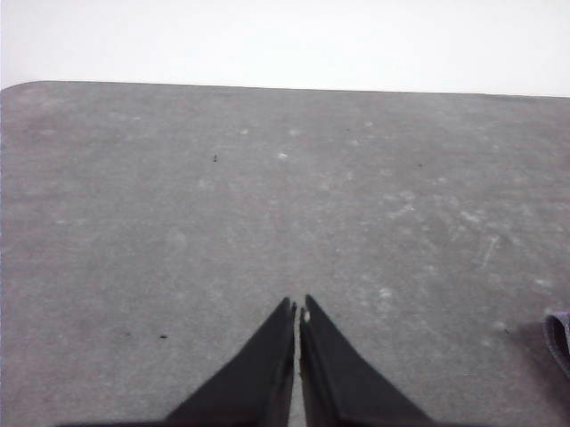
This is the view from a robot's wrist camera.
From this vantage point, how far off is the surface at (x=372, y=318)? Answer in cm.
~27.1 cm

Find the distance between the surface at (x=28, y=218) and the camera. Answer in cm.
~34.9 cm

How far does the camera sit from the surface at (x=396, y=58)? Answer in cm.
~67.9 cm

Tell me the distance from the camera to the surface at (x=458, y=342). Answer in cm.
~25.8 cm

What's the distance to the surface at (x=151, y=235) from the camera position? Answer in cm.
~33.7 cm

The surface at (x=476, y=26) — depth? Answer in cm.
~65.5 cm

What's the camera's distance to the surface at (x=435, y=116)? Answer in cm.
~62.3 cm

How far from the surface at (x=435, y=116) is the surface at (x=28, y=218)? Answer in cm.
~54.2 cm

